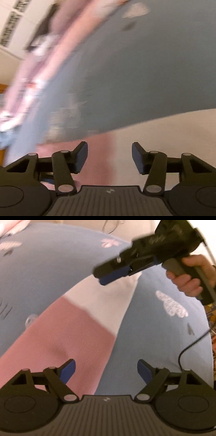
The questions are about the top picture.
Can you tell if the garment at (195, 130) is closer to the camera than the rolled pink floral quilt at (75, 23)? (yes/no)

yes

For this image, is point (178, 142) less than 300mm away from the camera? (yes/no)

yes

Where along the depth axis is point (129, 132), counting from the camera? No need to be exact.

about 201mm

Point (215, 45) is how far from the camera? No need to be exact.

about 146mm

